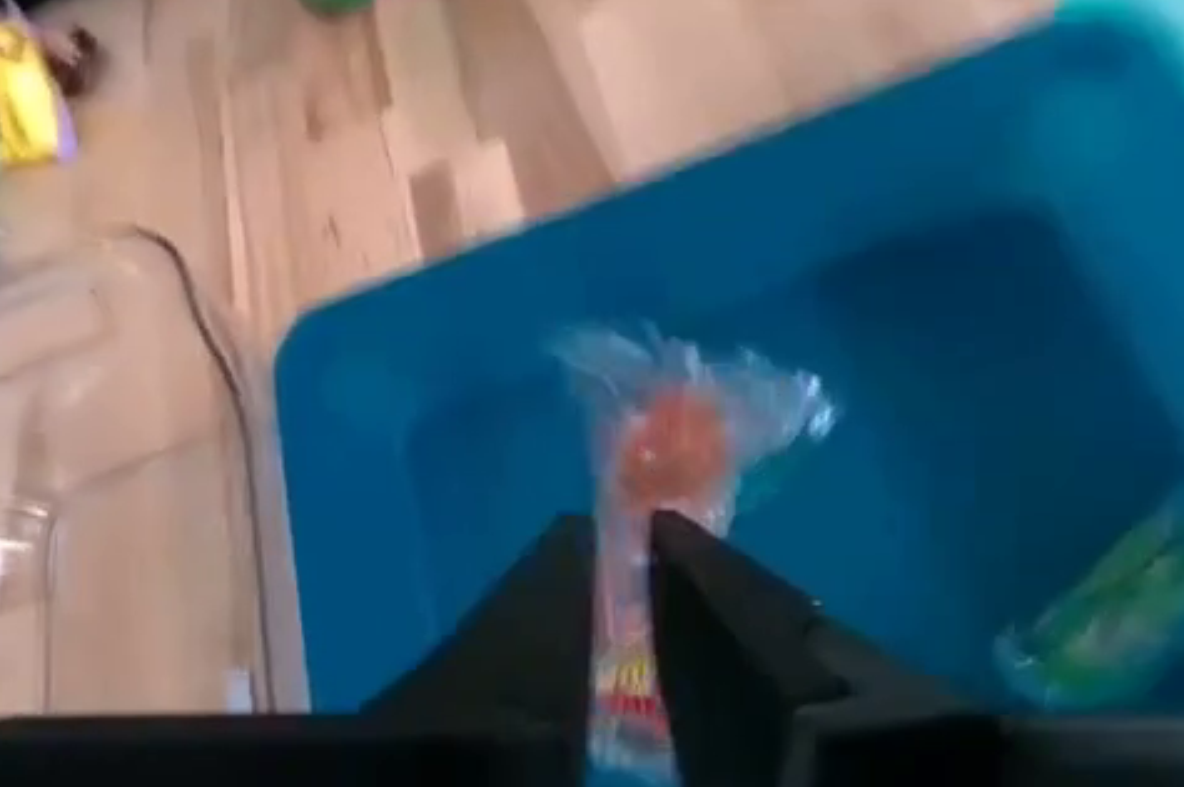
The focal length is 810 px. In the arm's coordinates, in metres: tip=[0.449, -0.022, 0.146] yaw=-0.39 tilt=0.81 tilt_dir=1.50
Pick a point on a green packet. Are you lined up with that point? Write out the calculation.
Green packet: pixel (1105, 613)
Where the gripper would land if lowered straight down: (745, 652)
Gap right in the image ≈ 0.092 m
Gap up in the image ≈ 0.004 m
Image right, in the arm's axes = (cos(yaw), sin(yaw)) = (cos(-0.39), sin(-0.39)) = (0.925, -0.380)
Image up, in the arm's axes = (-sin(yaw), cos(yaw)) = (0.380, 0.925)
Move = gap right × image right + gap up × image up = 0.092 × (0.925, -0.380) + 0.004 × (0.380, 0.925) = (0.087, -0.031) m
Goal = tip + move = (0.449, -0.022) + (0.087, -0.031) = (0.536, -0.053) m
Distance to move = √(0.087² + (-0.031)²) = 0.092 m
Lined up (within 0.02 m)? 0.092 ≥ 0.02, so no
